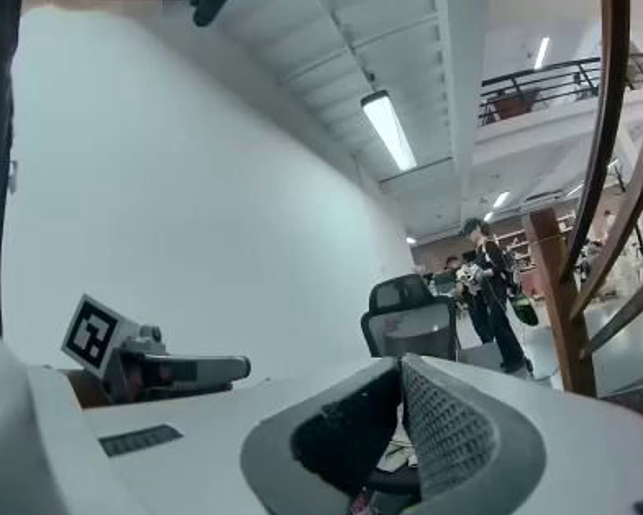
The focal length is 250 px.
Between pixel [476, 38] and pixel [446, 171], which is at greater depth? Pixel [446, 171], by depth.
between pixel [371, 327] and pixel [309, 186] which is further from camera Probably pixel [309, 186].
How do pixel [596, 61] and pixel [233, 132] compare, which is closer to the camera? Pixel [233, 132] is in front.
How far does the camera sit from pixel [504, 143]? Its depth is about 2.59 m.
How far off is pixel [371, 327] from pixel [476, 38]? 1.89 m or so.
